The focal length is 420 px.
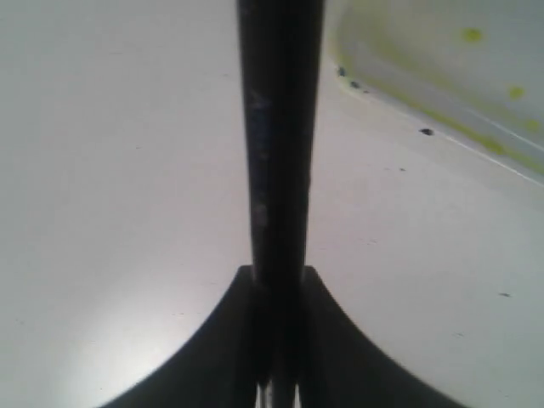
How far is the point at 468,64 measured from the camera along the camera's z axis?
0.178 meters

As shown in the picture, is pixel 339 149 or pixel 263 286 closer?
pixel 263 286

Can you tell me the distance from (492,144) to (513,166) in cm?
1.5

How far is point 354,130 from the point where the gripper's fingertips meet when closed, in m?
0.111

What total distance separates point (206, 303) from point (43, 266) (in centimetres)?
12.5

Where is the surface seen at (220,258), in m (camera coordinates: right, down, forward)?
(-0.032, 0.047, 0.268)

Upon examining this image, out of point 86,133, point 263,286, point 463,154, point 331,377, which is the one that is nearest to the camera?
point 331,377

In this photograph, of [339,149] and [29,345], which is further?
[29,345]

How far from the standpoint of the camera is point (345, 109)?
20.1 centimetres

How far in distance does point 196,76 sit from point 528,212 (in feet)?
0.581

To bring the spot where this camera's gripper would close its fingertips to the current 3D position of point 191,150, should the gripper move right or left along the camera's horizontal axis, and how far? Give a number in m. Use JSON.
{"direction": "left", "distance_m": 0.046}

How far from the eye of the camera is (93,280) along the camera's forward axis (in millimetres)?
306

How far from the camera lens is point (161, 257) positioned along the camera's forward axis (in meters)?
0.279

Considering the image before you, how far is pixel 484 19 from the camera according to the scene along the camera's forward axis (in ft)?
0.555

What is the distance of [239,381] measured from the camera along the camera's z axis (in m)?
0.067

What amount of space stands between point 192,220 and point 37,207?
10.9 centimetres

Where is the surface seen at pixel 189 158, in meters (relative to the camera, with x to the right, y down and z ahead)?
(-0.046, -0.015, 0.235)

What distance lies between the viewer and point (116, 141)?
0.240 m

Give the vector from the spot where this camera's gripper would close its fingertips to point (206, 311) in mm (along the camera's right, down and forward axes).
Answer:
(-48, 58, 178)

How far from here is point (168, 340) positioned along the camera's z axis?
32.4 cm

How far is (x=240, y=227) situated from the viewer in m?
0.252

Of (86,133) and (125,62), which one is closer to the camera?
(125,62)

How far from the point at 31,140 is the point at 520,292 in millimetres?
294

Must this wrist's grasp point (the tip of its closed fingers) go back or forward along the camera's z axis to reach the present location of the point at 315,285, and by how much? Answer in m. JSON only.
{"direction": "back", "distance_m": 0.018}

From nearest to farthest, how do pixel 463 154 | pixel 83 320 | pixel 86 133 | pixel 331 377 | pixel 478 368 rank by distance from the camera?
pixel 331 377 < pixel 463 154 < pixel 86 133 < pixel 478 368 < pixel 83 320

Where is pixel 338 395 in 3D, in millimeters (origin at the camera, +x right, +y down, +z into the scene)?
(10, 30, 61)

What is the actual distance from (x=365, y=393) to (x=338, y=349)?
0.045 ft
